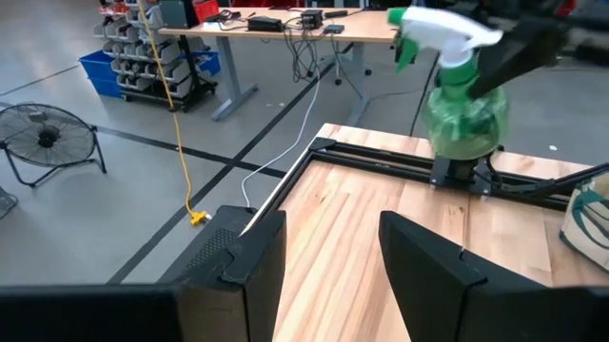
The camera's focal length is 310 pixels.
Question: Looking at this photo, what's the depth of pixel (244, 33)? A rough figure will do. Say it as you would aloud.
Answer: two hundred twelve centimetres

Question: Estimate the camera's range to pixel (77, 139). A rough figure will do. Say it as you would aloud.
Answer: two hundred twenty-three centimetres

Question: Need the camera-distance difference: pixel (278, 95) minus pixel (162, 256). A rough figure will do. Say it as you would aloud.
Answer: one hundred forty-three centimetres

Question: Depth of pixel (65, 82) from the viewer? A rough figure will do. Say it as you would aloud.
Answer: three hundred seventy-four centimetres

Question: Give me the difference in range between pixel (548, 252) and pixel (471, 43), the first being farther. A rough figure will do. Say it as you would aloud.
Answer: thirty centimetres

